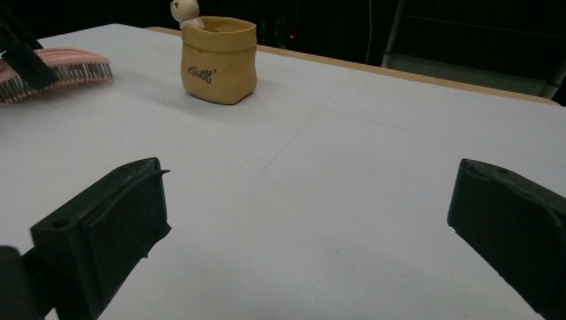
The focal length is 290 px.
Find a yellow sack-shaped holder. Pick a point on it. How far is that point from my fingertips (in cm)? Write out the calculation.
Where the fingertips would meet: pixel (305, 176), depth ~ 11.2 cm
Yellow sack-shaped holder: pixel (219, 76), depth ~ 30.1 cm
Ahead = object depth - fingertip depth = 30.1 - 11.2 = 18.9 cm
Right of the fingertips ~ -7.4 cm
Down from the fingertips ~ -9.3 cm
Distance = sqrt(ahead**2 + right**2 + down**2) = sqrt(18.9**2 + (-7.4)**2 + (-9.3)**2) = 22.3 cm
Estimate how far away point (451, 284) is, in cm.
15.8
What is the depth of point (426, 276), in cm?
16.1
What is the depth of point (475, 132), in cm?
29.4
